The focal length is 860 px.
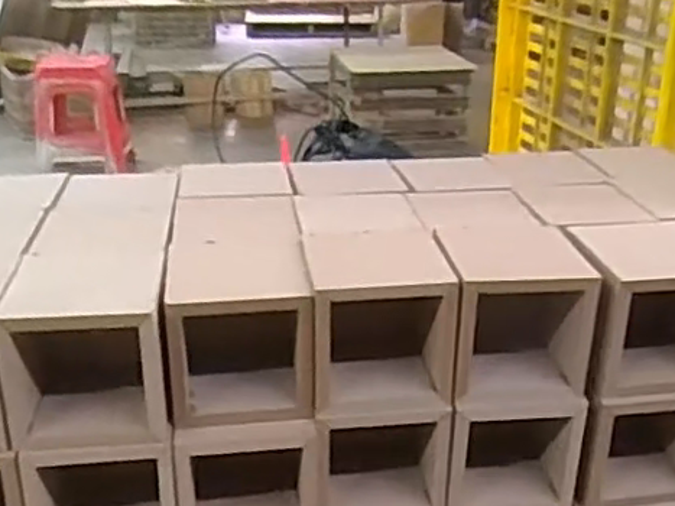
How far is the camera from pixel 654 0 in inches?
27.18

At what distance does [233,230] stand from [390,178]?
4.55 inches

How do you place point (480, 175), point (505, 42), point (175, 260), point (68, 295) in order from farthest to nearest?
point (505, 42), point (480, 175), point (175, 260), point (68, 295)

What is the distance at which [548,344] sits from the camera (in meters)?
0.412

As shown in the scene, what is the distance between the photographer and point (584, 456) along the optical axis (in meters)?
0.398

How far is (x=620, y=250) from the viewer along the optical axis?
1.271 ft

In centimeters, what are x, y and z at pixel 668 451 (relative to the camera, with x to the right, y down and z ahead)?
(16.7, 10.0, 42.7)

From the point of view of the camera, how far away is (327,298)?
35.2 cm

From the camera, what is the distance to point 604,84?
2.479 ft

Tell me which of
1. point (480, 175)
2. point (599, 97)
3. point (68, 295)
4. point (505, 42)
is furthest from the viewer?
point (505, 42)

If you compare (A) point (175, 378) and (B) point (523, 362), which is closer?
(A) point (175, 378)

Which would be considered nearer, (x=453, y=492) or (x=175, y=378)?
(x=175, y=378)

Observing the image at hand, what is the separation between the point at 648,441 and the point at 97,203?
1.021 ft

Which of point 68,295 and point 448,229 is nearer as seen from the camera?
point 68,295

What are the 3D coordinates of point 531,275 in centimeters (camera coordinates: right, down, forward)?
(8.3, 1.0, 36.6)

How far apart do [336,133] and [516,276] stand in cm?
96.7

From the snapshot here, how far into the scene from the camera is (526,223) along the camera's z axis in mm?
421

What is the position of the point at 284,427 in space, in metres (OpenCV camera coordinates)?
(-0.023, 0.075, 0.369)

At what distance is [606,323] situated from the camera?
37.5cm

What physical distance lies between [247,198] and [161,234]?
0.065m

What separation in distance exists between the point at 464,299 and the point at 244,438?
0.111m

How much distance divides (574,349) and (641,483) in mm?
97

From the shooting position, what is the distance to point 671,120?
67.7 centimetres
